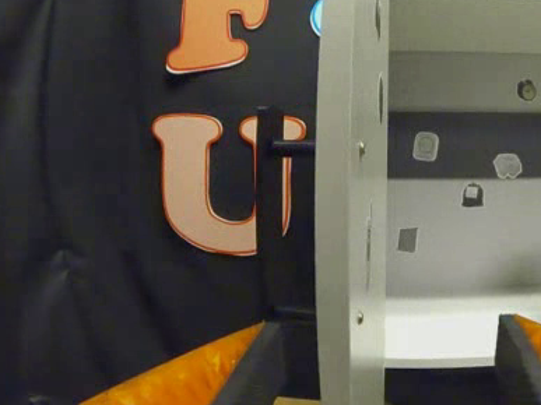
Q: Looking at this photo, would you say the point at (99,152) is nearer to the camera than the point at (256,377)?
A: nope
Q: How far does the point at (404,83) lie from the point of view of this shot? Tell me briefly.
A: The distance between the lens and the point at (404,83) is 0.665 m.
Q: What's the z-distance of the point at (538,390) from the camera? Tell me briefly.
A: Relative to the camera, the point at (538,390) sits at a depth of 0.098 m.
Q: Please estimate how far the point at (52,359) lies from the point at (404,83). Tell me briefly.
A: Between the point at (52,359) and the point at (404,83), the distance is 0.978 m.
Q: How much more distant than the point at (475,333) is the point at (99,217)? Tell me briefly.
A: The point at (99,217) sits deeper in the scene than the point at (475,333), by 0.455 m.
Q: I'd like the distance from the camera to the point at (52,359). Tell me briefly.
A: From the lens, the point at (52,359) is about 0.866 m away.
